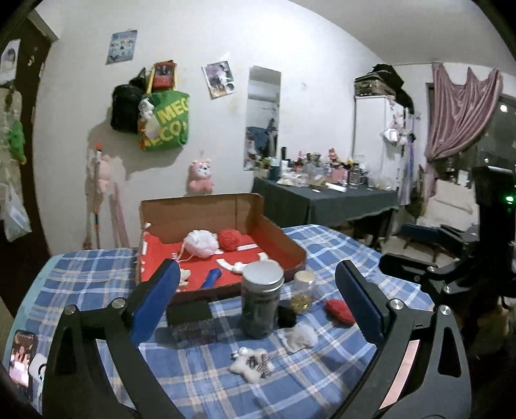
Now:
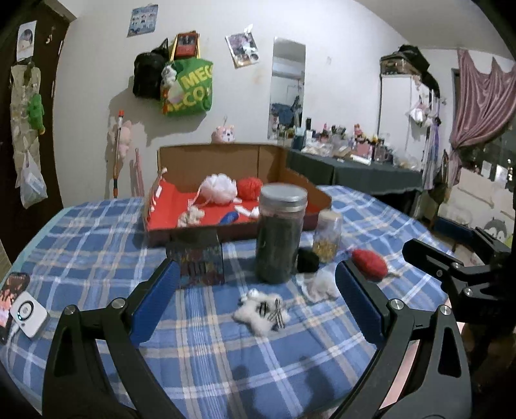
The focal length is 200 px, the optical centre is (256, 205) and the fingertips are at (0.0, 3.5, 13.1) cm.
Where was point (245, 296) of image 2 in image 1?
[236, 353]
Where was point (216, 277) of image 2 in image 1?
[210, 338]
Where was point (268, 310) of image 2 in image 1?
[256, 363]
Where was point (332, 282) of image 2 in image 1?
[308, 334]
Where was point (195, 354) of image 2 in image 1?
[204, 401]
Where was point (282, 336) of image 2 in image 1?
[270, 382]
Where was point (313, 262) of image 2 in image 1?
[291, 321]
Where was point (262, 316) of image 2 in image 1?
[252, 368]
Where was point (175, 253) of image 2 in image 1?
[176, 326]
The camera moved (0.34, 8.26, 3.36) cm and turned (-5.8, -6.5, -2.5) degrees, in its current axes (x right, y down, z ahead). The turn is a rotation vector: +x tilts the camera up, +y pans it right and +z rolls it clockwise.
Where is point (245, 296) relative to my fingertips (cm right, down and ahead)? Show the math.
Same point in image 1: (236, 353)
Lens distortion: too large to triangulate
Estimated depth: about 22.6 cm
Right of the camera: about -1.3 cm
Down from the camera: about 11.1 cm
From the fingertips = (right, down, depth) - fingertips = (-1.3, 11.1, 22.6) - (0.0, 3.5, 13.1) = (-1.3, 7.6, 9.5) cm
Between the fingers? no
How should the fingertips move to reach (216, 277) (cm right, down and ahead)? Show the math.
Same point in image 1: (210, 338)
Lens distortion: too large to triangulate
Estimated depth: about 24.7 cm
Right of the camera: about -5.2 cm
Down from the camera: about 9.4 cm
From the fingertips = (right, down, depth) - fingertips = (-5.2, 9.4, 24.7) - (0.0, 3.5, 13.1) = (-5.2, 5.9, 11.6) cm
Between the fingers? no
